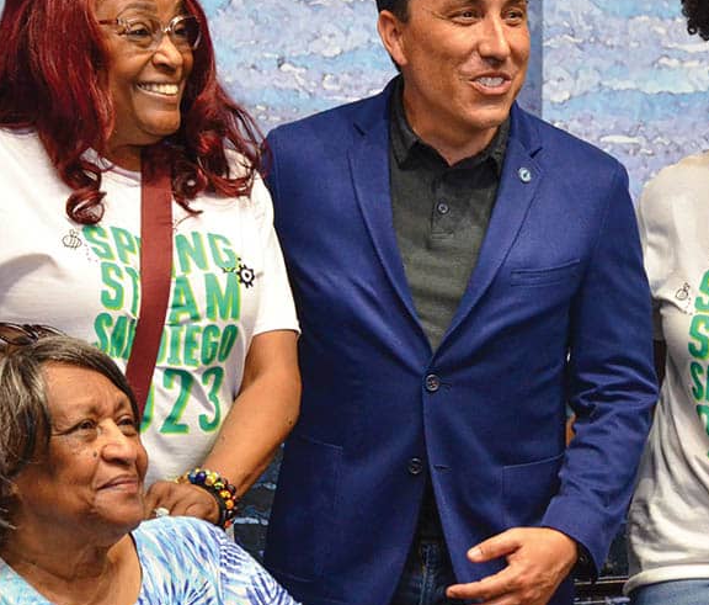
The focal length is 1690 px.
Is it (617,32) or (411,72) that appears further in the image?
(617,32)

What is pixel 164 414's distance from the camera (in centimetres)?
254

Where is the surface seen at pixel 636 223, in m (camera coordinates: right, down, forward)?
(0.45, -0.13, 2.71)

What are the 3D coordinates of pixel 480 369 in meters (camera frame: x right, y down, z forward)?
(0.19, 0.10, 2.56)

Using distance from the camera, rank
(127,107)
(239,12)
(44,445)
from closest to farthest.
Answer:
(44,445), (127,107), (239,12)

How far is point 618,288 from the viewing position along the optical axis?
2.63m

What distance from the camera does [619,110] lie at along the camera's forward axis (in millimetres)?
4047

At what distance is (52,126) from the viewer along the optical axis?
101 inches

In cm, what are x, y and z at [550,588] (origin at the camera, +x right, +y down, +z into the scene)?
(29, 43, 250)

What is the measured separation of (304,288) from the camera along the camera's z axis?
267 centimetres

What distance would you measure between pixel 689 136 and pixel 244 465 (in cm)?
203

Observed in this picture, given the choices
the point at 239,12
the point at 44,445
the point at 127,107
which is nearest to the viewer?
the point at 44,445

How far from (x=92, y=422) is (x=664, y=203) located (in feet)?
3.46

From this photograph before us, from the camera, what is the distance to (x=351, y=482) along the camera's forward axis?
102 inches

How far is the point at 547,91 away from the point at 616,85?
185 millimetres

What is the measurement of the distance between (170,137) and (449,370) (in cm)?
58

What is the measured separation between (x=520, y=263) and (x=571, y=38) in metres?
1.52

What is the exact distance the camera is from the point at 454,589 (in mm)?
2451

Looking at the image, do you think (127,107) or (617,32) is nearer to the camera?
(127,107)

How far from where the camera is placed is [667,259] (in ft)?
8.94

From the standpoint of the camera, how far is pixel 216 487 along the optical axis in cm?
243

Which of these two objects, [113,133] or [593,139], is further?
[593,139]

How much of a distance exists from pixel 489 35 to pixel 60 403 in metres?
0.89
